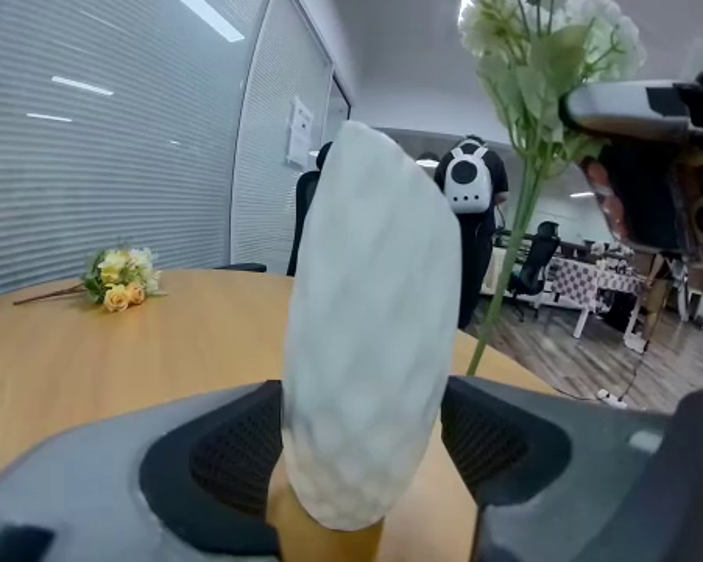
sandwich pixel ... not in the image
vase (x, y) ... [368, 327]
